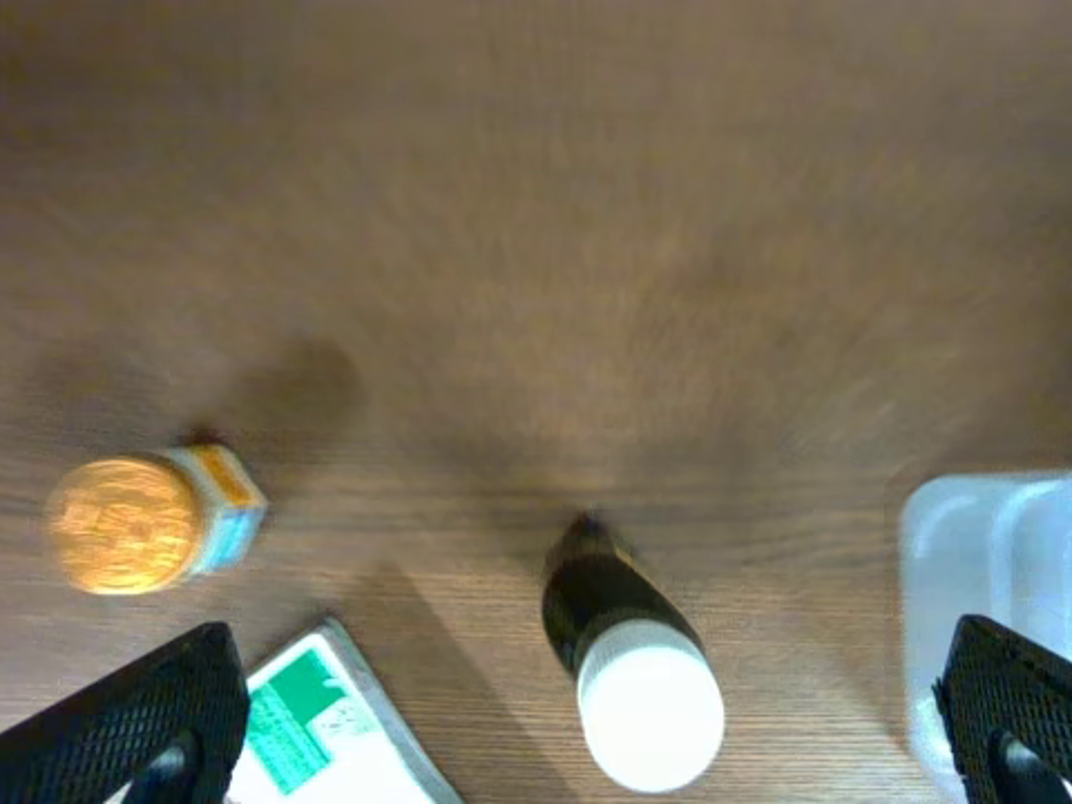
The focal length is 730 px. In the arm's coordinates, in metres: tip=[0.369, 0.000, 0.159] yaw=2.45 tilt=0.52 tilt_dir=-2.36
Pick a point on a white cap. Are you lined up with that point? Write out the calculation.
White cap: at (651, 700)
Spot straight below the gripper: (571, 524)
Offset right in the picture ≈ 0.015 m
Offset up in the picture ≈ -0.024 m
Picture right, in the arm's axes = (cos(yaw), sin(yaw)) = (cos(2.45), sin(2.45)) = (-0.770, 0.638)
Picture up, in the arm's axes = (-sin(yaw), cos(yaw)) = (-0.638, -0.770)
Move = offset right × picture right + offset up × picture up = 0.015 × (-0.770, 0.638) + (-0.024) × (-0.638, -0.770) = (0.004, 0.028) m
Target = tip + move = (0.369, 0.000) + (0.004, 0.028) = (0.373, 0.028) m
Length of the move = √(0.004² + 0.028²) = 0.028 m
Lined up (within 0.02 m)? 0.028 ≥ 0.02, so no
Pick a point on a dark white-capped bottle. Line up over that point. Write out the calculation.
Dark white-capped bottle: at (626, 644)
Spot straight below the gripper: (571, 524)
Offset right in the picture ≈ 0.009 m
Offset up in the picture ≈ -0.014 m
Picture right, in the arm's axes = (cos(yaw), sin(yaw)) = (cos(2.45), sin(2.45)) = (-0.770, 0.638)
Picture up, in the arm's axes = (-sin(yaw), cos(yaw)) = (-0.638, -0.770)
Move = offset right × picture right + offset up × picture up = 0.009 × (-0.770, 0.638) + (-0.014) × (-0.638, -0.770) = (0.002, 0.017) m
Target = tip + move = (0.369, 0.000) + (0.002, 0.017) = (0.371, 0.017) m
Length of the move = √(0.002² + 0.017²) = 0.017 m
Lined up before the move (within 0.02 m)? 0.017 < 0.02, so yes
